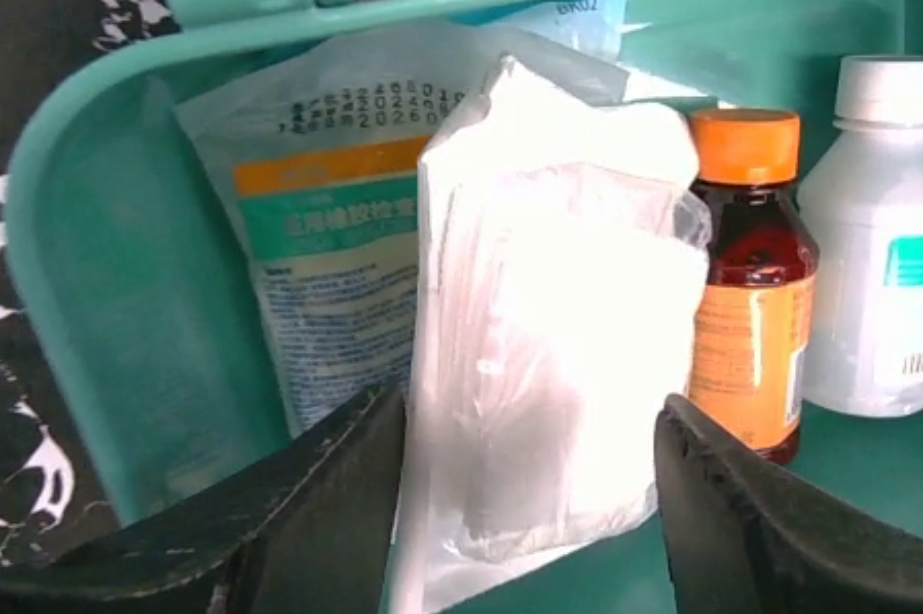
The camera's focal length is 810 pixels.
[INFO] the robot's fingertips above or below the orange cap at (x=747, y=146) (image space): below
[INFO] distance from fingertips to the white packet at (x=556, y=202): 3.8 cm
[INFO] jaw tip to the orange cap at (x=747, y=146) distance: 9.5 cm
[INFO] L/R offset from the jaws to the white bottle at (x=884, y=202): 9.4 cm right
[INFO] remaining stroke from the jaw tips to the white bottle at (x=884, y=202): 7.7 cm
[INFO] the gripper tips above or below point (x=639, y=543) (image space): above
